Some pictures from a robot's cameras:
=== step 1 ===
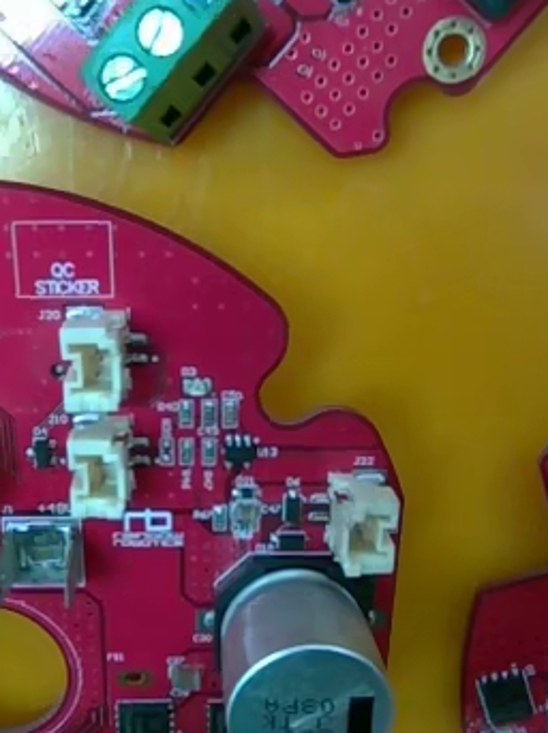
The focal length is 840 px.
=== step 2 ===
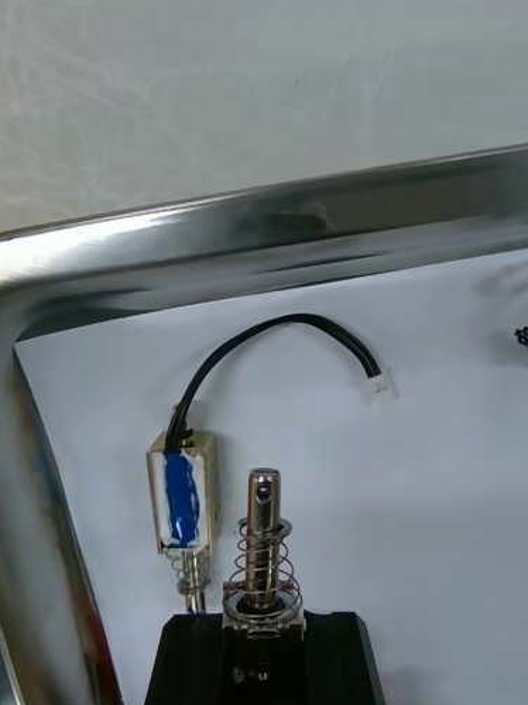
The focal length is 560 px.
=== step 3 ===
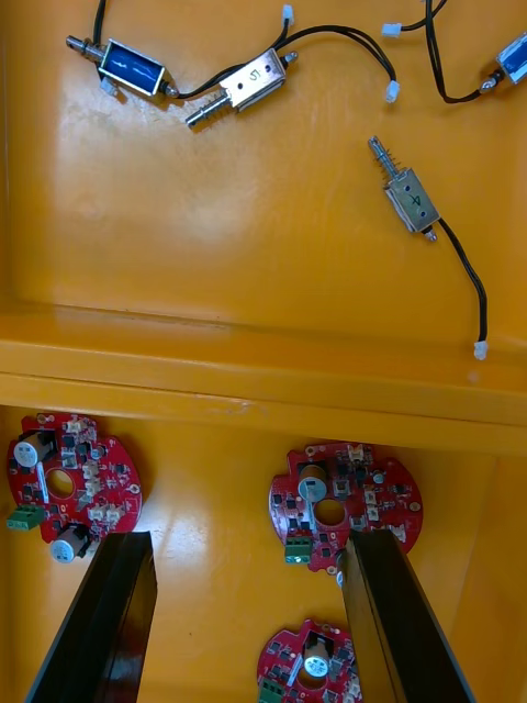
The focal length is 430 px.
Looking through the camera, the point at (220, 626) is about 29.4cm away.
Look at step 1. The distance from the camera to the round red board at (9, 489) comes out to 8.6cm.
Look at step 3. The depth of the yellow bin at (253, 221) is 23.4cm.
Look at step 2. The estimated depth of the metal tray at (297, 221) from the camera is 11.3cm.
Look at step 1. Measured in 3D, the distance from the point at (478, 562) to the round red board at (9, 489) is 5.6cm.
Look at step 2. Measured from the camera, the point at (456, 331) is 14.5cm away.
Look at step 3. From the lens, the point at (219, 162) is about 22.7cm away.
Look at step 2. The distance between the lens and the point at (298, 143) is 13.9cm.
